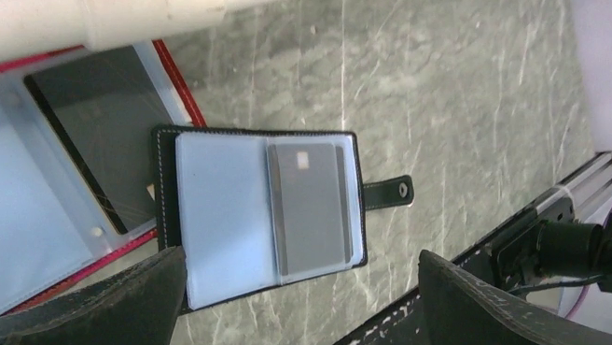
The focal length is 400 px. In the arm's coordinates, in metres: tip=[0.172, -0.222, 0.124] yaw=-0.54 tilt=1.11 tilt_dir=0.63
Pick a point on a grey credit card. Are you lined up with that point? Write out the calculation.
Grey credit card: pixel (305, 165)
Spot straight below the gripper: (200, 251)
Error right in the image ≈ 0.072 m
Error up in the image ≈ 0.057 m
Image right, in the arm's axes = (cos(yaw), sin(yaw)) = (cos(-0.54), sin(-0.54)) = (0.858, -0.514)
Image up, in the arm's axes = (-sin(yaw), cos(yaw)) = (0.514, 0.858)
Move = error right · image right + error up · image up = 0.072 · (0.858, -0.514) + 0.057 · (0.514, 0.858) = (0.091, 0.012) m
New position = tip + move = (0.172, -0.222) + (0.091, 0.012) = (0.263, -0.210) m
Length of the move = √(0.091² + 0.012²) = 0.092 m
Lined up (within 0.02 m)? 0.092 ≥ 0.02, so no
